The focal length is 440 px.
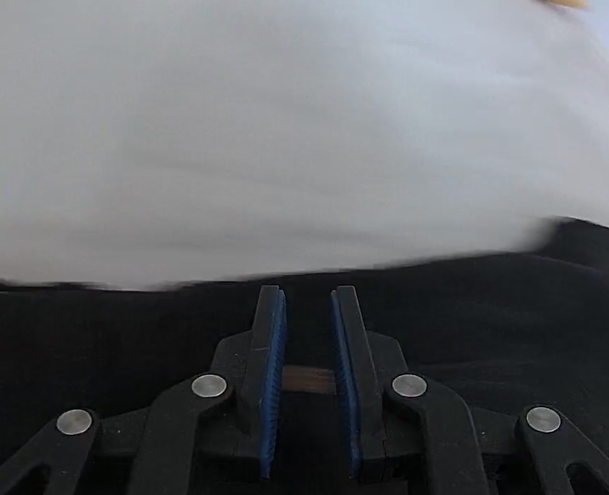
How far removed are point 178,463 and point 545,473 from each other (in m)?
0.057

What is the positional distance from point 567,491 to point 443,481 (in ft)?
0.067

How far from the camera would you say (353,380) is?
0.084 m

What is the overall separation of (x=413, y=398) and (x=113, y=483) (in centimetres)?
5.7

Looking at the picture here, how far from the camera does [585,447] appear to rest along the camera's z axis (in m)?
0.061

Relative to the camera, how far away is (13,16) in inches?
10.41

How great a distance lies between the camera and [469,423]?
0.227 ft

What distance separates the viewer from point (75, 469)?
2.30 inches

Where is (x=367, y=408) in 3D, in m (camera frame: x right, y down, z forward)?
(0.011, 0.030, 0.078)

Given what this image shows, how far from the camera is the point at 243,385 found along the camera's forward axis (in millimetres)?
82

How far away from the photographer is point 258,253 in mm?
207

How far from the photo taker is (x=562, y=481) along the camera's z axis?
0.179 feet

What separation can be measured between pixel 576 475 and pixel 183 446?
0.213 feet

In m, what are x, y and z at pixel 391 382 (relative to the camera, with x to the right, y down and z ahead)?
(0.017, 0.026, 0.082)

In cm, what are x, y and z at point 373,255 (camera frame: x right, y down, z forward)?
(3.5, 0.4, 22.5)

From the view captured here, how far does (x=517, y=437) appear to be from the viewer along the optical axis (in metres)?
0.069
